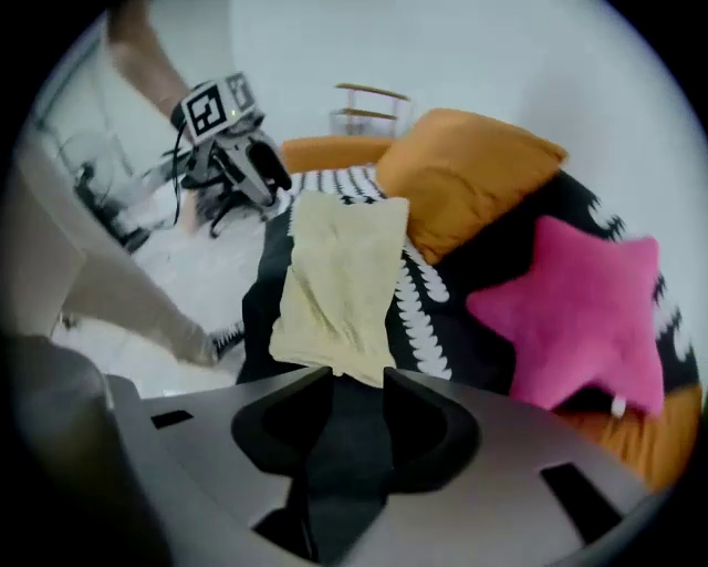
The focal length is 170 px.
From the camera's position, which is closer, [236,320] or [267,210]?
[236,320]

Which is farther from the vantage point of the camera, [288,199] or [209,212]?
[209,212]

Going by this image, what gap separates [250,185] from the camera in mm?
179

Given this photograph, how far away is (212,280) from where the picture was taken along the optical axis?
809mm

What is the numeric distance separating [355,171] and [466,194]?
57.6cm

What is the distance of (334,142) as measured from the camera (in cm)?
61.9

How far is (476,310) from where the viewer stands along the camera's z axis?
10.80 inches

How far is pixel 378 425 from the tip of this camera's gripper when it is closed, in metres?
0.13

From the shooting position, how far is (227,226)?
1140 millimetres

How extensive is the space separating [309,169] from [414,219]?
2.044ft

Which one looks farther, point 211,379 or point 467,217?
point 211,379

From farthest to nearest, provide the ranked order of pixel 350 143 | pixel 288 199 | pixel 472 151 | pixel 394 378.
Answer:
1. pixel 350 143
2. pixel 288 199
3. pixel 472 151
4. pixel 394 378

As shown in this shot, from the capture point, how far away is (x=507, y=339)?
8.42 inches

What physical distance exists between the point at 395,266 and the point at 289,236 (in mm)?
259

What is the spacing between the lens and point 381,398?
0.18 metres

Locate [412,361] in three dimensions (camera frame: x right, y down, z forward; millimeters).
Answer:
(76, 107, 216)

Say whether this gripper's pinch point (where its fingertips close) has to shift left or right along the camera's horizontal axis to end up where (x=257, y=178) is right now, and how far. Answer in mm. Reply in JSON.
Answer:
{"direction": "left", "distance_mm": 126}

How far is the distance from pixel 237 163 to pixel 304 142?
2.177ft

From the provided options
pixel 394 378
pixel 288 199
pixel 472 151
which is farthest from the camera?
pixel 288 199

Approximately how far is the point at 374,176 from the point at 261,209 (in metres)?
1.03

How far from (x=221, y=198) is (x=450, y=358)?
194.9 cm

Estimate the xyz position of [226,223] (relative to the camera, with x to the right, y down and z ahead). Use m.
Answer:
(-1.123, -0.529, 1.171)

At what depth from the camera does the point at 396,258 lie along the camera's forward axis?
30.0 centimetres

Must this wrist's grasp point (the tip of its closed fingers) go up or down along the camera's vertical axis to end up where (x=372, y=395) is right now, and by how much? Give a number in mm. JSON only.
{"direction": "down", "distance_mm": 85}

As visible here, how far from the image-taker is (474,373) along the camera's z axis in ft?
0.66

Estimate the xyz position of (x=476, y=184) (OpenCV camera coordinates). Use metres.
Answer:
(0.226, -0.192, 0.251)

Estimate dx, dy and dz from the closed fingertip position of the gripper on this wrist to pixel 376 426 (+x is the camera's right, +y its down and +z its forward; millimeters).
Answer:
(30, 114, 55)
